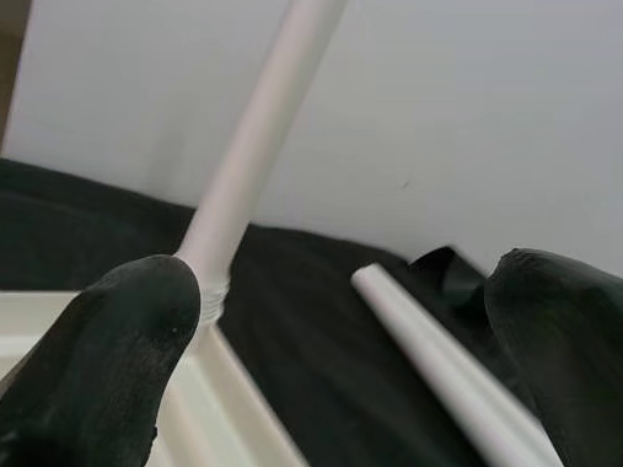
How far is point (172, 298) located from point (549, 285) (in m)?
0.06

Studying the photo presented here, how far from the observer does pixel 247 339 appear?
38.3 centimetres

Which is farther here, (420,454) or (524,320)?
(420,454)

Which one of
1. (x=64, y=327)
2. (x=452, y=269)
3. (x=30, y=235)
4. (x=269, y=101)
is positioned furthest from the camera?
(x=452, y=269)

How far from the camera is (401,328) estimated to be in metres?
0.50

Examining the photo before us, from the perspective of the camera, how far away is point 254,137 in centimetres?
26.8

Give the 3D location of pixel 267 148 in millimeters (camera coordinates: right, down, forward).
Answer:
(-24, -47, 274)

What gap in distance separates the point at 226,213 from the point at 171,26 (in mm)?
225

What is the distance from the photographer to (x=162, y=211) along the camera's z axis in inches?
19.12

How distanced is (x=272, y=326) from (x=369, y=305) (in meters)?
0.16

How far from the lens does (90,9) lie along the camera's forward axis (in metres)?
0.40

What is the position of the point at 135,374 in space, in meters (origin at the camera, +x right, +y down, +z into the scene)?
(-0.025, 0.020, 0.072)

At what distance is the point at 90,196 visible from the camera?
450mm

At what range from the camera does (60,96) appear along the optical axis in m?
0.41

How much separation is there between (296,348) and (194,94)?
0.796ft

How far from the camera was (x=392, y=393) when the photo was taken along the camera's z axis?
41.1 cm

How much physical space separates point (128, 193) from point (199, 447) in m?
0.29

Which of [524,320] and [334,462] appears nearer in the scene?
[524,320]

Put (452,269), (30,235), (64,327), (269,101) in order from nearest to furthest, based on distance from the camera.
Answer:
(64,327)
(269,101)
(30,235)
(452,269)

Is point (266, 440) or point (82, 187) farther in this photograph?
point (82, 187)

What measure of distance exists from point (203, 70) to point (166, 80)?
0.110ft

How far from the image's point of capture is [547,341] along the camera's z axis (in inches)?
3.18

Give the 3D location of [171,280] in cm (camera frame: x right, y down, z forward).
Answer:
(-2.5, 0.8, 8.8)
